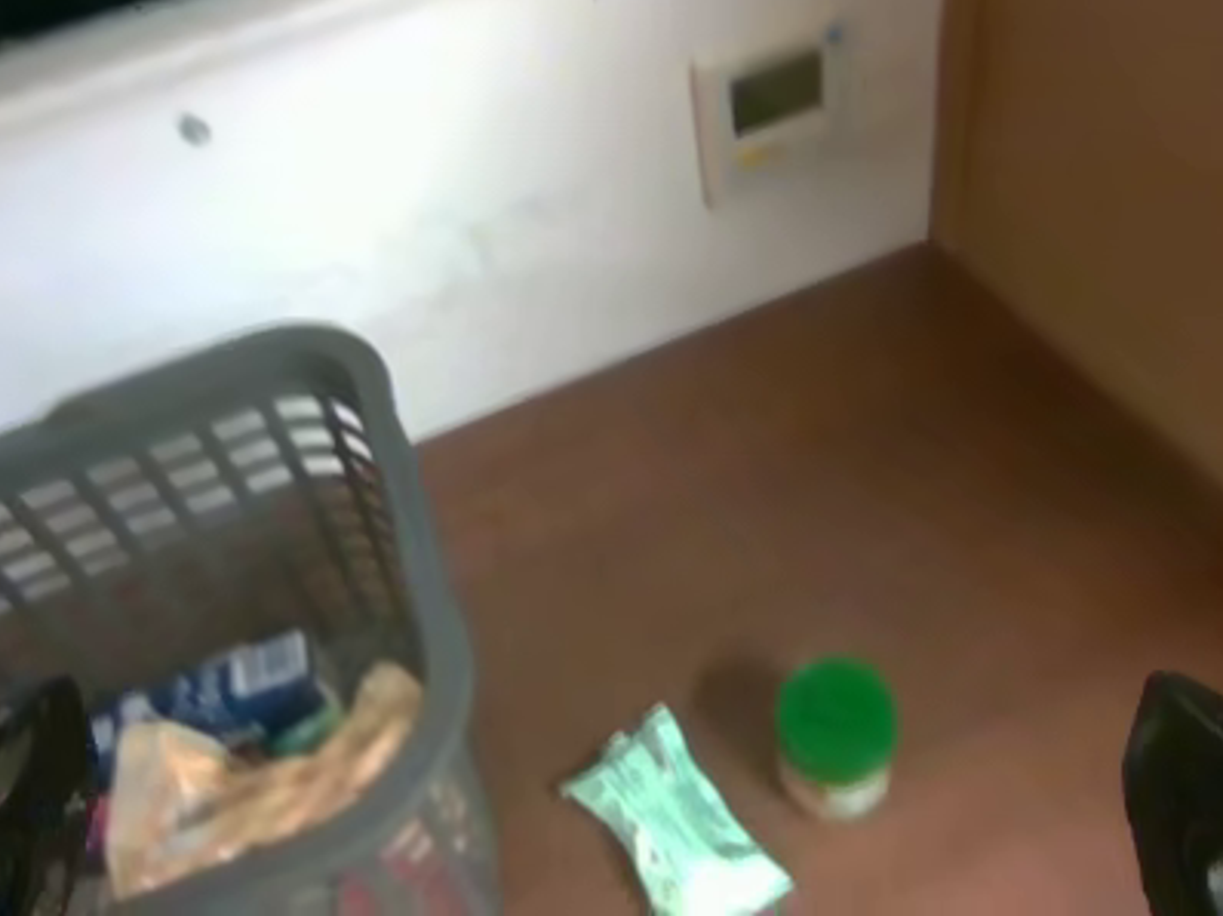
1. Using clock directions with 12 straight ahead, is the green-lidded jar nearer 3 o'clock or 9 o'clock for someone in front of the camera facing it?
(1) 9 o'clock
(2) 3 o'clock
1
2. Which way should I slide the crop box to centre the green-lidded jar, left or right?
(1) right
(2) left
1
